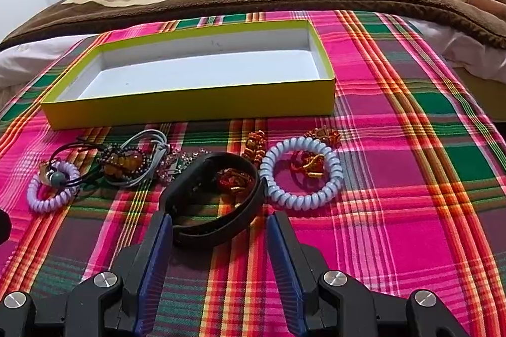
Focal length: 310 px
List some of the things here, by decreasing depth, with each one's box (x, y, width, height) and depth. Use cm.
purple coil hair tie: [27, 160, 53, 54]; 20.3 cm
black fitness wristband: [159, 152, 106, 98]; 19.4 cm
light blue coil bracelet: [259, 136, 84, 75]; 18.7 cm

